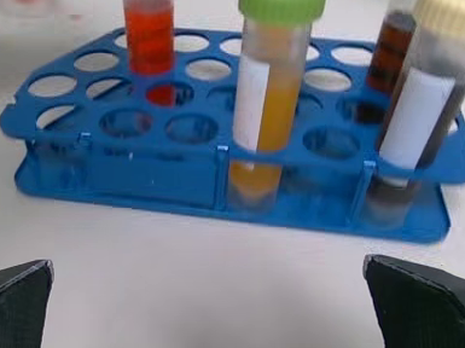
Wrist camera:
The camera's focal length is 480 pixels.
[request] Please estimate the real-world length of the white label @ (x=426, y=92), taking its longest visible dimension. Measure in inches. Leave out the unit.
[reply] 1.7
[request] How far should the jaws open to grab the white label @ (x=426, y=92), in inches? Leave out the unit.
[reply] 0.7
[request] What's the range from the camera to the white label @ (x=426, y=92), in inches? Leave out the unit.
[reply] 7.6
